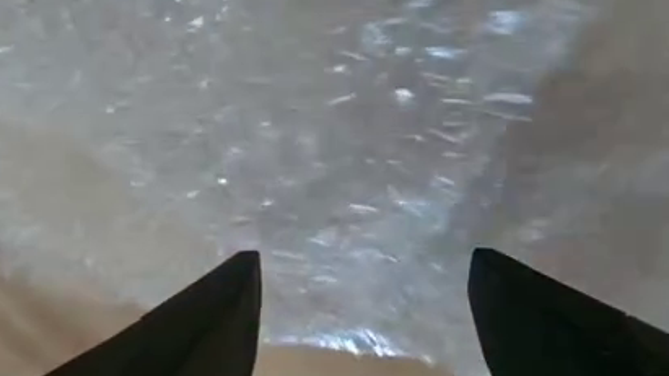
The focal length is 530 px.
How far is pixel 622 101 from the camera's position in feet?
0.34

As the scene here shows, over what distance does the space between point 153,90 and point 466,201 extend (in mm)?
78

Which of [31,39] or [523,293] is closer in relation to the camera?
[523,293]

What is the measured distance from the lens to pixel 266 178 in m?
0.13

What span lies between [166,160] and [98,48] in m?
0.03

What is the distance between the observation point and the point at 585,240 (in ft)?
0.39

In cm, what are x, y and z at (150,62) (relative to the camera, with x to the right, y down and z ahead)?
(-4.3, -3.0, 12.3)

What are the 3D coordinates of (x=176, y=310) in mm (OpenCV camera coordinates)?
(-22, 17, 74)

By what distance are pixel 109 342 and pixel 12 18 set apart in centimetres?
10.1

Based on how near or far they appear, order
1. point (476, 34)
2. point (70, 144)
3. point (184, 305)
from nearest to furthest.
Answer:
point (184, 305) < point (476, 34) < point (70, 144)

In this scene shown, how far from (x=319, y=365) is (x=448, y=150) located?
7.3 cm

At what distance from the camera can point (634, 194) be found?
4.39 inches

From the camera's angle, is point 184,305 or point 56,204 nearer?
point 184,305

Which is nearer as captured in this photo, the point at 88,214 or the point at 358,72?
the point at 358,72

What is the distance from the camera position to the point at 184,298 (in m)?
0.08

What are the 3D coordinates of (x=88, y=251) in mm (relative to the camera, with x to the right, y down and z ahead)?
(-71, 18, 150)

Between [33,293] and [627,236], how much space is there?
0.17m

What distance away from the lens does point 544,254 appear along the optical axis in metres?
0.12

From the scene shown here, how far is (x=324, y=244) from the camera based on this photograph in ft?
0.43

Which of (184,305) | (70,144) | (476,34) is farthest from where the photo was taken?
(70,144)

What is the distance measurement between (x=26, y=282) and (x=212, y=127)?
8.7 centimetres

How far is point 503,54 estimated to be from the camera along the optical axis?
0.11 m

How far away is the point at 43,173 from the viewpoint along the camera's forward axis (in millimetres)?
143
